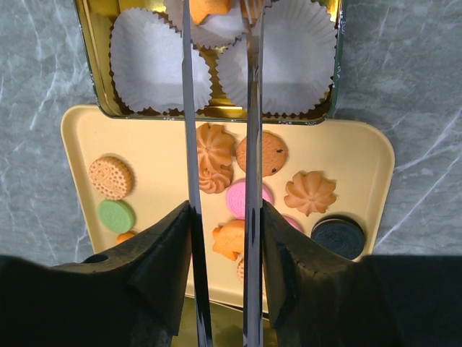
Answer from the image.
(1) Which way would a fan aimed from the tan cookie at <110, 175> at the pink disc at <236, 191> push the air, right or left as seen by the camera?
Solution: right
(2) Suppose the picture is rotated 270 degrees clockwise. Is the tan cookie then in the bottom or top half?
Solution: bottom
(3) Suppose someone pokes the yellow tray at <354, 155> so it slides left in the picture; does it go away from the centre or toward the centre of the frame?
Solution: toward the centre
